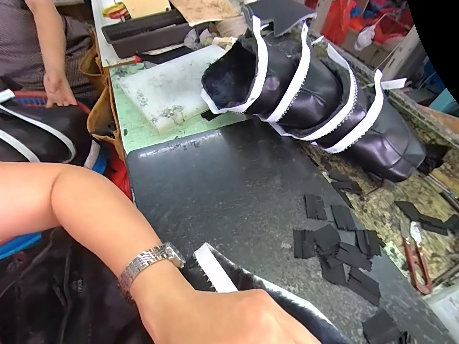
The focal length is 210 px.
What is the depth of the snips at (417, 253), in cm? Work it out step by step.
Opposite edges: (411, 221), (426, 294)
Actual size ≈ 11.1 cm
Size in the image = sqrt((426 - 411)^2 + (294 - 221)^2) = 75 px
Depth = focal length * actual size / size in the image = 210 * 11.1 / 75 = 31.1 cm
